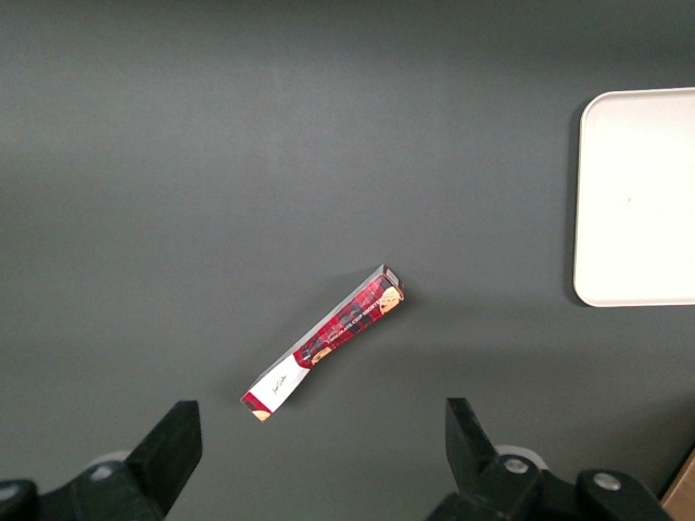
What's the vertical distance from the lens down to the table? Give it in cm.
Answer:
Approx. 55.4 centimeters
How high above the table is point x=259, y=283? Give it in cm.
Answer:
Approx. 0.0 centimeters
